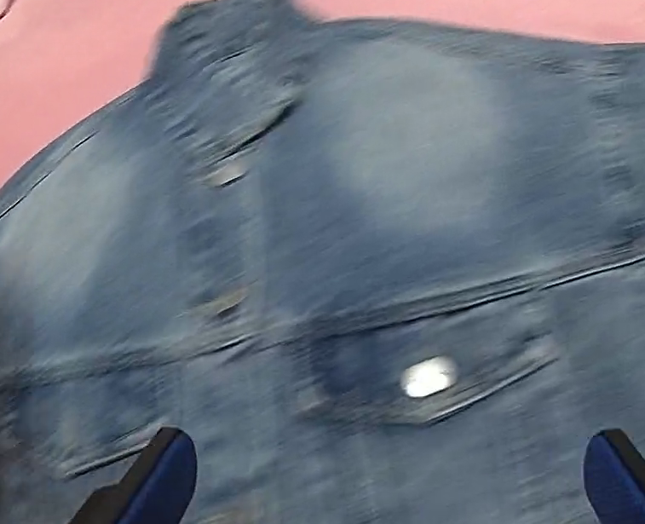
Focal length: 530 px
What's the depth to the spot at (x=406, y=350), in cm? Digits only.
23.6

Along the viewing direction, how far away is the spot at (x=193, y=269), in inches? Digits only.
11.3

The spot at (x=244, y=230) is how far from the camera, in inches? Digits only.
11.5

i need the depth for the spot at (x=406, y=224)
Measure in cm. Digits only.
27.0

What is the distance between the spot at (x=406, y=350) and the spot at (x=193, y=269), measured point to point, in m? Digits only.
0.128

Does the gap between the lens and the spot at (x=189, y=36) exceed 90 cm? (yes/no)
No

